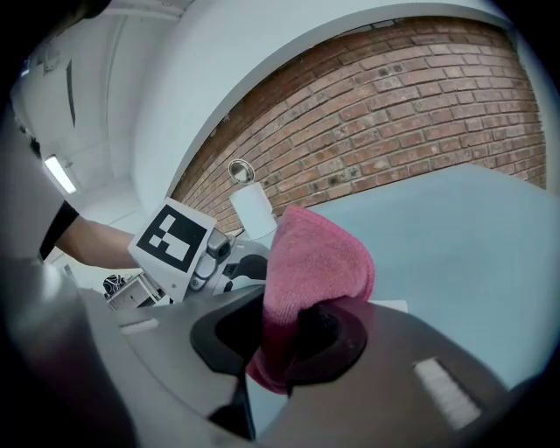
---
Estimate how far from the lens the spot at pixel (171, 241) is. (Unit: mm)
approximately 97 mm
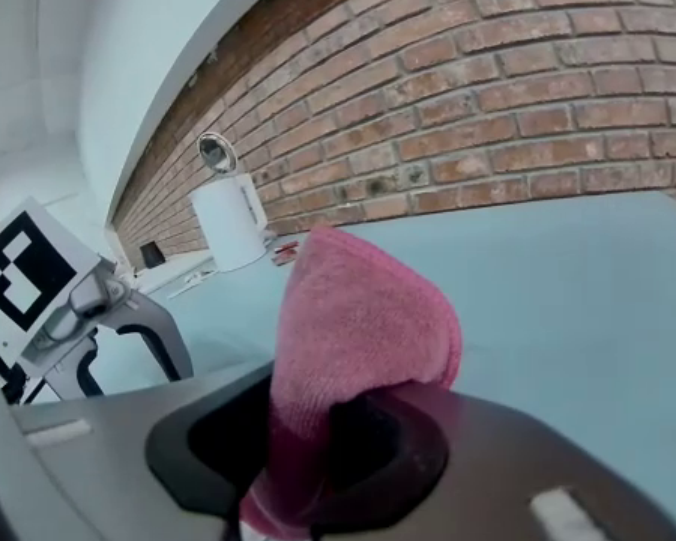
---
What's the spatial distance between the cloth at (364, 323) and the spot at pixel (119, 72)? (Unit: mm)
approximately 1564 mm
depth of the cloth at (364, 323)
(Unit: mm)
approximately 88 mm
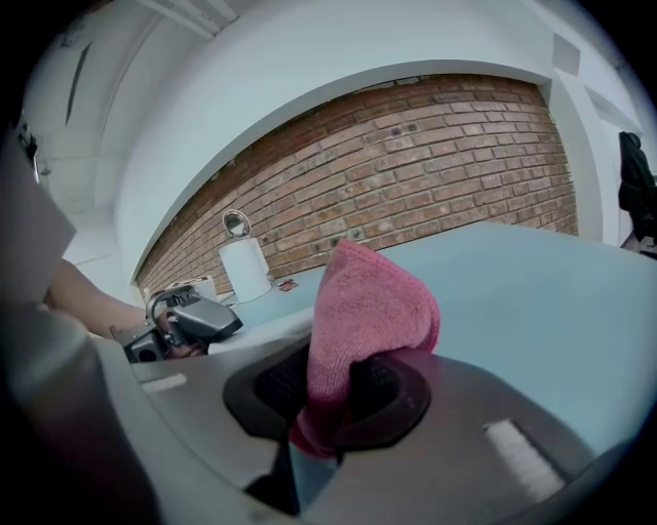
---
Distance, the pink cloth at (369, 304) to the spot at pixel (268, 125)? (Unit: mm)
approximately 794 mm
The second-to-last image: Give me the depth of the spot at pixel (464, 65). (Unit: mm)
approximately 306 mm
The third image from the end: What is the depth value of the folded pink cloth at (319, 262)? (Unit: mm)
approximately 86 mm
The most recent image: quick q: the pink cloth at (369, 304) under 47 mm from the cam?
no
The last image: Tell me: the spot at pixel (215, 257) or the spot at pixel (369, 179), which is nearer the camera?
the spot at pixel (369, 179)
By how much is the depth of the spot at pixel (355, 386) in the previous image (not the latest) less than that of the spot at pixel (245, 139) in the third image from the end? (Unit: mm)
584 mm
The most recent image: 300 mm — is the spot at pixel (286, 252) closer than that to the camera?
no
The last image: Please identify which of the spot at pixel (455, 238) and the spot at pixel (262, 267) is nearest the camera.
the spot at pixel (455, 238)
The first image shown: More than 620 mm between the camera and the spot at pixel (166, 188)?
yes
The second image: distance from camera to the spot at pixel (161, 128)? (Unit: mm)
approximately 804 mm
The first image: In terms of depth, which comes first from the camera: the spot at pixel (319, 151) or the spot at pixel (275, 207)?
the spot at pixel (319, 151)
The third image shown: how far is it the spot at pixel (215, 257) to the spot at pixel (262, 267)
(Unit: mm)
approximately 545 mm
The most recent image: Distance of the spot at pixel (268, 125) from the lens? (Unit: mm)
approximately 522 mm
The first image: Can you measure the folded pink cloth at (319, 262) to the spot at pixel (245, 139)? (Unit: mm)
approximately 785 mm
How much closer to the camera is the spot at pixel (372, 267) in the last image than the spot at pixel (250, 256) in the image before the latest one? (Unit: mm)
437 mm
